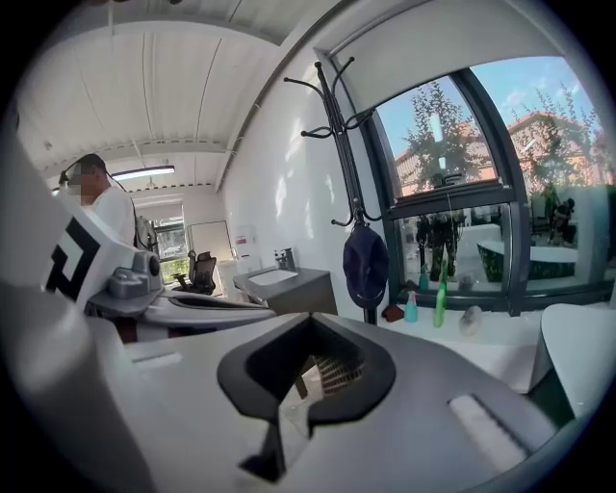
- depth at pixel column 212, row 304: 11.7 centimeters.
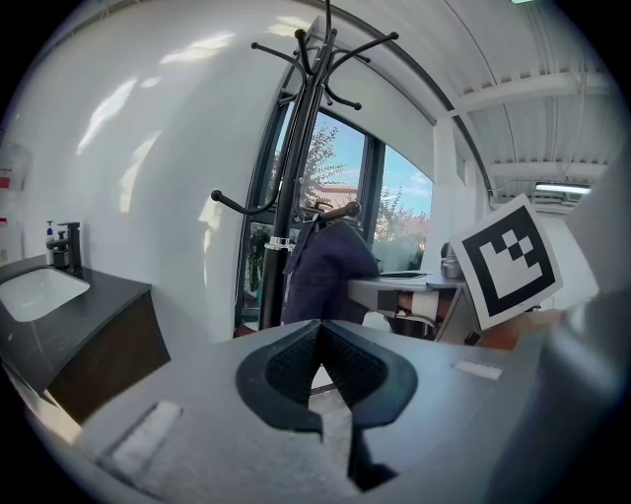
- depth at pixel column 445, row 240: 114.1 centimeters.
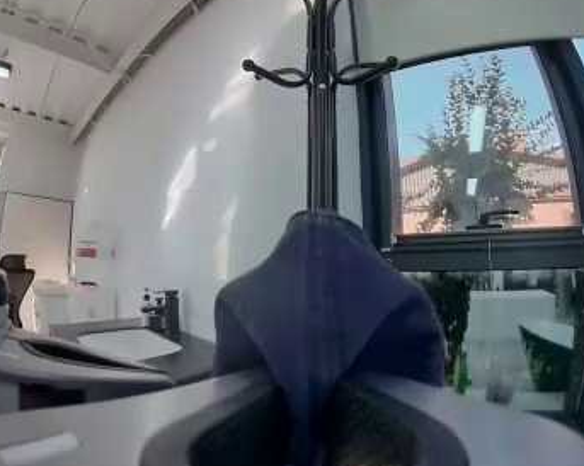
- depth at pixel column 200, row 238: 97.2 centimeters.
